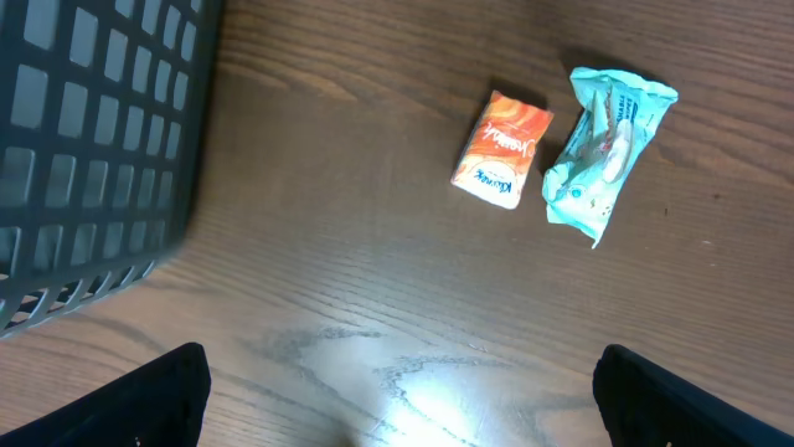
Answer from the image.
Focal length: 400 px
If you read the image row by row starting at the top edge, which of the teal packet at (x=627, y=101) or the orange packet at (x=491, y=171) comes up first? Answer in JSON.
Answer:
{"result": "the teal packet"}
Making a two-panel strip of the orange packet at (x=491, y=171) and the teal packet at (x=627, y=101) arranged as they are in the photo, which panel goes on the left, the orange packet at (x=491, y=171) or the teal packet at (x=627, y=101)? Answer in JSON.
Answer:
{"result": "the orange packet"}
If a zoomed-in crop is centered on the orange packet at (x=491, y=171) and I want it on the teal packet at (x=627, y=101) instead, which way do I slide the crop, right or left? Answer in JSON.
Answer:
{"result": "right"}
